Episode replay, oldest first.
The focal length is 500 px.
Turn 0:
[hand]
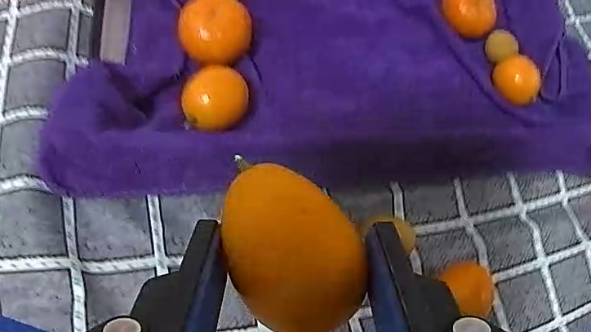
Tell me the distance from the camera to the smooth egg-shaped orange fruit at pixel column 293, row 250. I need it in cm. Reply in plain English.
Roughly 10 cm from the viewpoint.
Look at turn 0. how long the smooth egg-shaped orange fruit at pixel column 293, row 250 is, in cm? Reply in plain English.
I'd guess 4 cm.
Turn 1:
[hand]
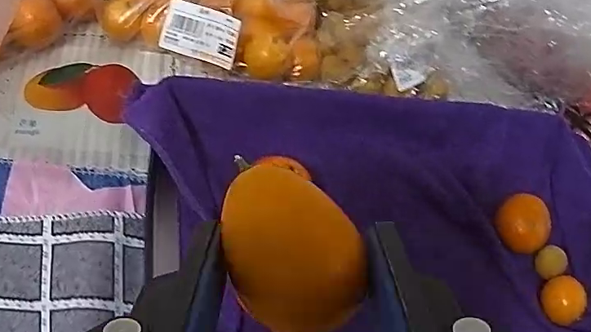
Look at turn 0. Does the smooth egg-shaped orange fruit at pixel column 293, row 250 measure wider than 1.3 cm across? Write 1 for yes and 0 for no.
1
